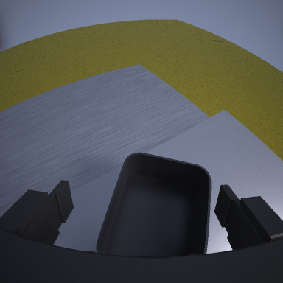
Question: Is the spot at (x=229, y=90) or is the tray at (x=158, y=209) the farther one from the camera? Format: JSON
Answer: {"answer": "spot at (x=229, y=90)"}

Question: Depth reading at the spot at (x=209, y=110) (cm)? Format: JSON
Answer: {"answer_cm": 168}

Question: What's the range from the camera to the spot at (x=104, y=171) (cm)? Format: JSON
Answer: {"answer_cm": 23}

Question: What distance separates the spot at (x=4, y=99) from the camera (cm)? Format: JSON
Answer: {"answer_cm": 163}

